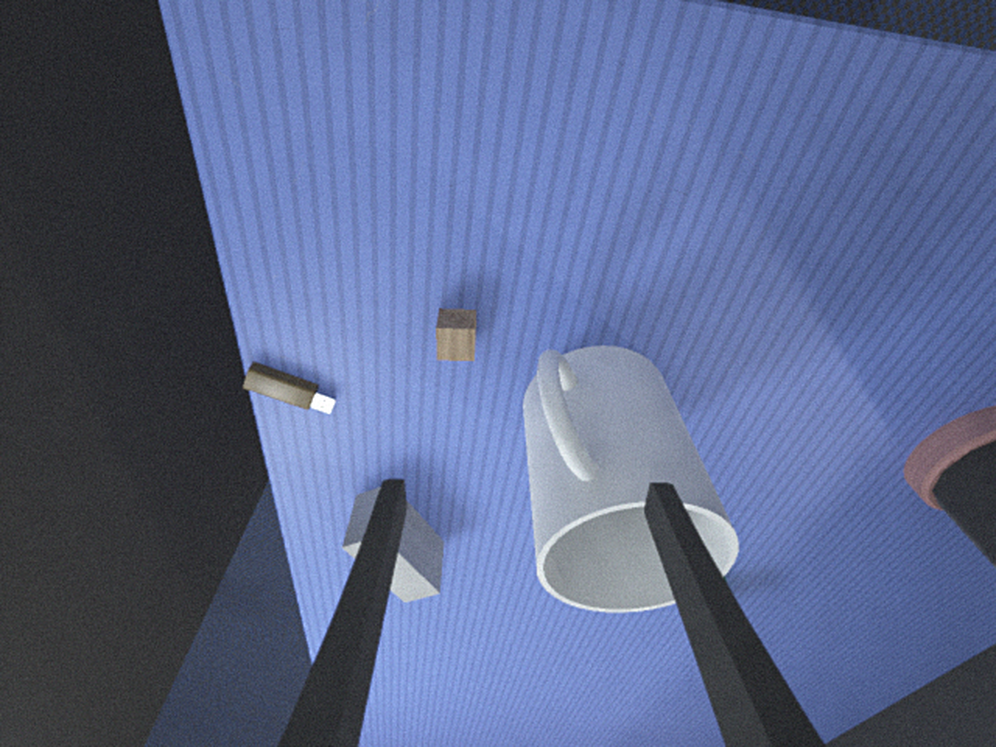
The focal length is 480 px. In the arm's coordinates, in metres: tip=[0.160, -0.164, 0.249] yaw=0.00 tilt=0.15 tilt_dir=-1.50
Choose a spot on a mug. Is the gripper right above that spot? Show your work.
Mug: at (618, 476)
Where the gripper would land: (508, 251)
Error right in the picture ≈ 0.046 m
Error up in the picture ≈ -0.058 m
Picture right, in the arm's axes = (cos(yaw), sin(yaw)) = (cos(0.00), sin(0.00)) = (1.000, 0.000)
Picture up, in the arm's axes = (-sin(yaw), cos(yaw)) = (0.000, 1.000)
Move = error right × picture right + error up × picture up = 0.046 × (1.000, 0.000) + (-0.058) × (0.000, 1.000) = (0.046, -0.058) m
New position = tip + move = (0.160, -0.164) + (0.046, -0.058) = (0.206, -0.222) m
Distance to move = √(0.046² + (-0.058)²) = 0.074 m
Lined up (within 0.02 m)? 0.074 ≥ 0.02, so no
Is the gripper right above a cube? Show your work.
Cube: at (456, 335)
Where the gripper would land: (508, 251)
Error right in the picture ≈ -0.025 m
Error up in the picture ≈ -0.038 m
Picture right, in the arm's axes = (cos(yaw), sin(yaw)) = (cos(0.00), sin(0.00)) = (1.000, 0.000)
Picture up, in the arm's axes = (-sin(yaw), cos(yaw)) = (0.000, 1.000)
Move = error right × picture right + error up × picture up = -0.025 × (1.000, 0.000) + (-0.038) × (0.000, 1.000) = (-0.025, -0.038) m
New position = tip + move = (0.160, -0.164) + (-0.025, -0.038) = (0.135, -0.202) m
Distance to move = √((-0.025)² + (-0.038)²) = 0.045 m
Lined up (within 0.02 m)? 0.045 ≥ 0.02, so no
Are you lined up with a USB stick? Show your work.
USB stick: at (287, 388)
Where the gripper would land: (508, 251)
Error right in the picture ≈ -0.126 m
Error up in the picture ≈ -0.084 m
Picture right, in the arm's axes = (cos(yaw), sin(yaw)) = (cos(0.00), sin(0.00)) = (1.000, 0.000)
Picture up, in the arm's axes = (-sin(yaw), cos(yaw)) = (0.000, 1.000)
Move = error right × picture right + error up × picture up = -0.126 × (1.000, 0.000) + (-0.084) × (0.000, 1.000) = (-0.126, -0.084) m
New position = tip + move = (0.160, -0.164) + (-0.126, -0.084) = (0.034, -0.248) m
Distance to move = √((-0.126)² + (-0.084)²) = 0.151 m
Lined up (within 0.02 m)? 0.151 ≥ 0.02, so no
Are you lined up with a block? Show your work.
Block: at (413, 553)
Where the gripper would land: (508, 251)
Error right in the picture ≈ -0.060 m
Error up in the picture ≈ -0.214 m
Picture right, in the arm's axes = (cos(yaw), sin(yaw)) = (cos(0.00), sin(0.00)) = (1.000, 0.000)
Picture up, in the arm's axes = (-sin(yaw), cos(yaw)) = (0.000, 1.000)
Move = error right × picture right + error up × picture up = -0.060 × (1.000, 0.000) + (-0.214) × (0.000, 1.000) = (-0.060, -0.214) m
New position = tip + move = (0.160, -0.164) + (-0.060, -0.214) = (0.100, -0.378) m
Distance to move = √((-0.060)² + (-0.214)²) = 0.222 m
Lined up (within 0.02 m)? 0.222 ≥ 0.02, so no
